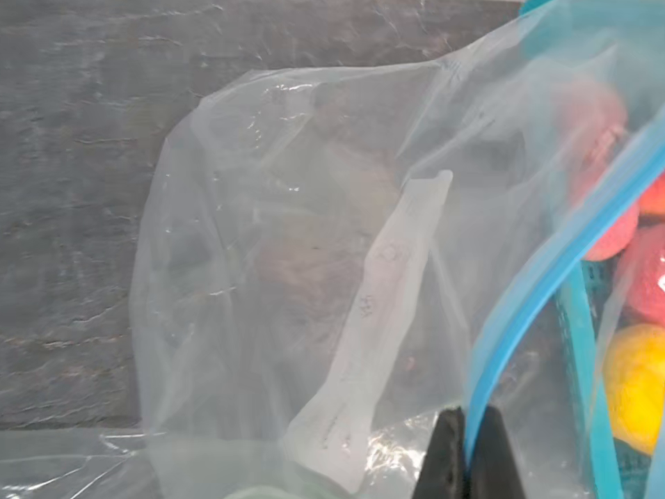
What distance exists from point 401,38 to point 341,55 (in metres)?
0.06

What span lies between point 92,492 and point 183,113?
0.24 m

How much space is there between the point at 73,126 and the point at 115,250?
0.347ft

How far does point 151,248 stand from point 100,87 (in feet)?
0.47

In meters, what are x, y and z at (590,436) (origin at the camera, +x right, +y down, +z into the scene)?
(0.141, 0.097, 0.245)

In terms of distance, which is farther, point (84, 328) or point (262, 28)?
point (262, 28)

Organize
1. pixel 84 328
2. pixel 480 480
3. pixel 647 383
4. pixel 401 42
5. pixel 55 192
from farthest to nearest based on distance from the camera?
pixel 401 42 > pixel 55 192 > pixel 84 328 > pixel 647 383 > pixel 480 480

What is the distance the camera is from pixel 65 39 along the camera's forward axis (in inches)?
17.34

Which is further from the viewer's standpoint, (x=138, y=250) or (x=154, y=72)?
(x=154, y=72)

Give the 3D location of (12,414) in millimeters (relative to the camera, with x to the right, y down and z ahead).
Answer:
(-172, 83, 347)

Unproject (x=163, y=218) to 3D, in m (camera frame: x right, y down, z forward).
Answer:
(-0.113, -0.025, 0.380)

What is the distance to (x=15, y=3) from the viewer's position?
45.5cm

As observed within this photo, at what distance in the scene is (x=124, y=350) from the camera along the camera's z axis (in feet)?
1.16

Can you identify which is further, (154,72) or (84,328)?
(154,72)

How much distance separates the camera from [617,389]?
26.1 cm

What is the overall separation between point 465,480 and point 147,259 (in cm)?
32.2

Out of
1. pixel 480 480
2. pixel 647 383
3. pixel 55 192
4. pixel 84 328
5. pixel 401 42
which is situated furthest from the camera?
pixel 401 42

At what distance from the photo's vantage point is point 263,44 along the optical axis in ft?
1.41

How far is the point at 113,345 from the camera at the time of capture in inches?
13.95

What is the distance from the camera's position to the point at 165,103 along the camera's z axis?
1.357 ft

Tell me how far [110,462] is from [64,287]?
0.11m

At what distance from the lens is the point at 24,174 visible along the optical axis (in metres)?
0.40

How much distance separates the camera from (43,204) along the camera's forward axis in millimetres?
390
